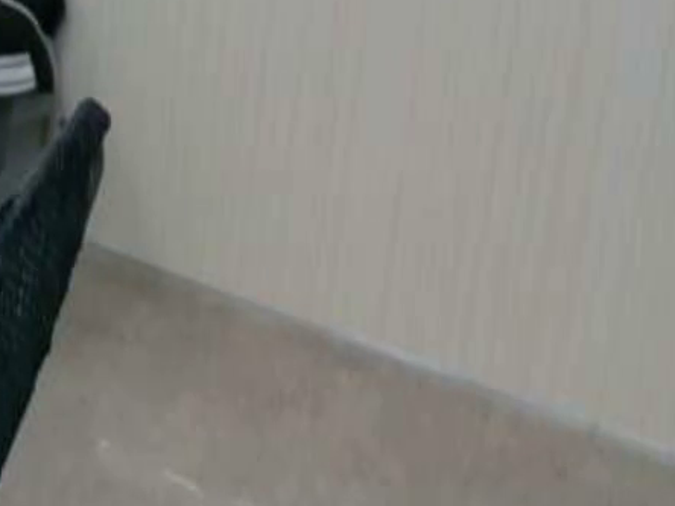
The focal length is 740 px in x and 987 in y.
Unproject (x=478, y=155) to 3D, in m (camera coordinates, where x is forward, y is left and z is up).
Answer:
(1.149, -0.220, 0.114)

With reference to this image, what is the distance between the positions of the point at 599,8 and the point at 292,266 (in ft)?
1.91

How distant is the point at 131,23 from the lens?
1263mm

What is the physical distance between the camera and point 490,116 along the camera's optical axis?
1132 mm

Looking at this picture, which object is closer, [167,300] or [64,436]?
[64,436]

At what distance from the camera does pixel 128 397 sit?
1039 millimetres

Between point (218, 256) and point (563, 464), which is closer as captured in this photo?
point (563, 464)

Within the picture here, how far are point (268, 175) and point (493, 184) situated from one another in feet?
1.22

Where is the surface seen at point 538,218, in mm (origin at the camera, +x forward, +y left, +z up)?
(1143, -313, 41)

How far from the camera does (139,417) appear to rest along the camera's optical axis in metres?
1.00

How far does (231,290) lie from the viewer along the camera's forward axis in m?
1.31

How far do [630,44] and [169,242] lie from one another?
2.629 ft

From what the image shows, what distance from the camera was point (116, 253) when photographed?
136.5 cm

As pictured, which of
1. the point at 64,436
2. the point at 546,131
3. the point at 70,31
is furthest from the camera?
the point at 70,31

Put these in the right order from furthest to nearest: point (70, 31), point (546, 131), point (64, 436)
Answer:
point (70, 31)
point (546, 131)
point (64, 436)

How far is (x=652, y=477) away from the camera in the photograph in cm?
109.9

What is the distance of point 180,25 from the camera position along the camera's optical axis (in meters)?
1.24

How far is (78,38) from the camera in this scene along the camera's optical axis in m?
1.30

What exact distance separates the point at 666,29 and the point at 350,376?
612mm

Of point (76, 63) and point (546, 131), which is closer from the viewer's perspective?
point (546, 131)

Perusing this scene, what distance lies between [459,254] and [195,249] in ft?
1.51

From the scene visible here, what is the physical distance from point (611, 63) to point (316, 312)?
1.847 feet

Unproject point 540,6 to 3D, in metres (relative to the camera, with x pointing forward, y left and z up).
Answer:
(1.078, -0.303, 0.275)
